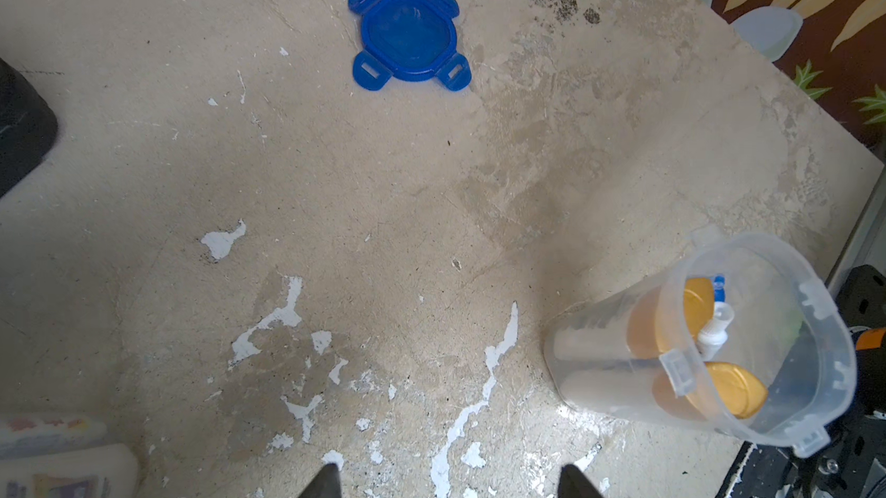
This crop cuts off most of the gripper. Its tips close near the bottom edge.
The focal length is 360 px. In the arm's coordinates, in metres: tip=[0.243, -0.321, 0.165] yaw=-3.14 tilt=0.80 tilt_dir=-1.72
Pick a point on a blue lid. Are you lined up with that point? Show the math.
Blue lid: pixel (408, 31)
Going straight down, the gripper lands at: (414, 443)
Offset right in the image ≈ -0.016 m
Offset up in the image ≈ 0.322 m
Image right, in the arm's axes = (cos(yaw), sin(yaw)) = (cos(-3.14), sin(-3.14)) = (-1.000, -0.002)
Image up, in the arm's axes = (-sin(yaw), cos(yaw)) = (0.002, -1.000)
Move = offset right · image right + offset up · image up = -0.016 · (-1.000, -0.002) + 0.322 · (0.002, -1.000) = (0.017, -0.322) m
Target = tip + move = (0.243, -0.321) + (0.017, -0.322) = (0.260, -0.643) m
Distance to move = √(0.017² + (-0.322)²) = 0.322 m
Lined up (within 0.02 m)? 0.322 ≥ 0.02, so no
